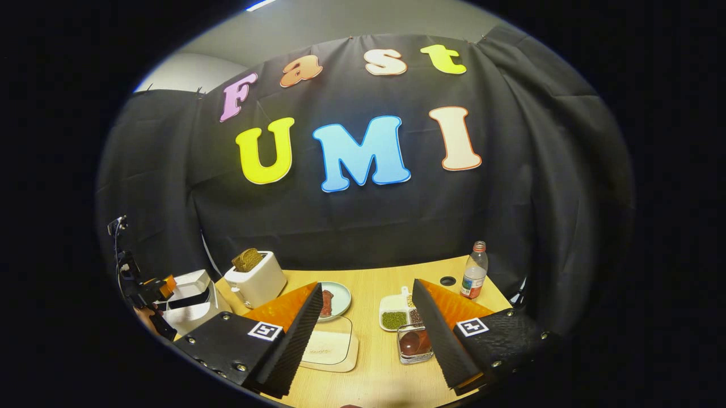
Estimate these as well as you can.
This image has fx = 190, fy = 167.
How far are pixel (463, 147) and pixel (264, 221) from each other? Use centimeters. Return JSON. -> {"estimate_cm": 94.3}
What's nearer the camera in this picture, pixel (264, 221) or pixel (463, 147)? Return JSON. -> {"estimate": "pixel (463, 147)"}
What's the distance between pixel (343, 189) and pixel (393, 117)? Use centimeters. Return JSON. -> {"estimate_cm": 38.9}
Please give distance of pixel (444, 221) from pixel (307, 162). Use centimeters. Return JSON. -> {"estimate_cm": 61.8}
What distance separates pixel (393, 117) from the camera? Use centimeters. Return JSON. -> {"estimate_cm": 63.9}
